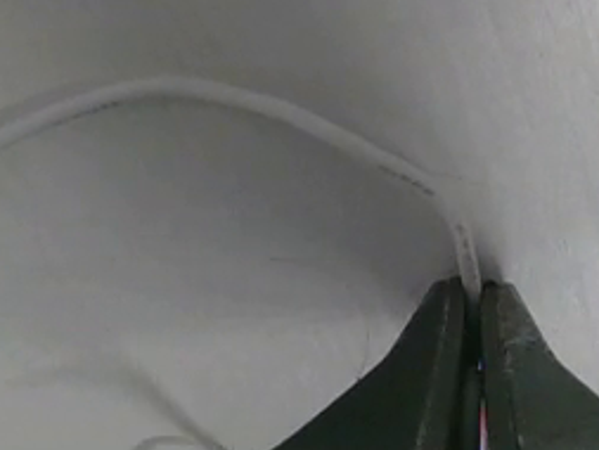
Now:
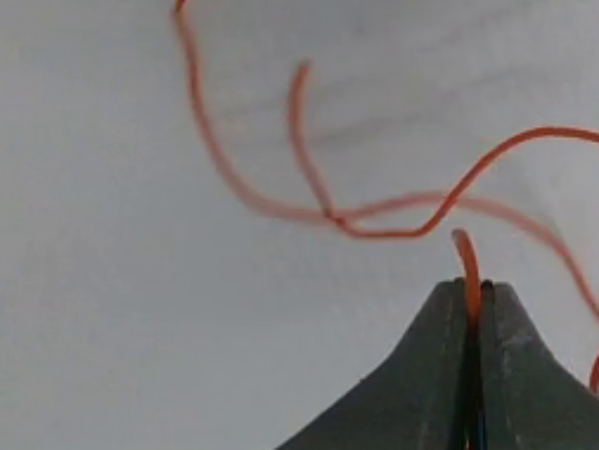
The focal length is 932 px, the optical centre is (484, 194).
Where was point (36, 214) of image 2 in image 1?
out of view
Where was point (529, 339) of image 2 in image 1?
on the gripper
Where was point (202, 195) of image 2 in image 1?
out of view
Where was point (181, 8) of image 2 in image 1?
out of view
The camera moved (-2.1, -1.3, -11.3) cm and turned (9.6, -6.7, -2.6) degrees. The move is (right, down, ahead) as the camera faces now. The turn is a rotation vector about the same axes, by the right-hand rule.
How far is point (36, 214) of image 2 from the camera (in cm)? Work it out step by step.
In image 1: out of view, so can't triangulate
Depth ≈ 23.9 cm
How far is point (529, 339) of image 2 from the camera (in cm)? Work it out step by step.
In image 1: it moves with the camera, so can't triangulate
Depth ≈ 11.7 cm
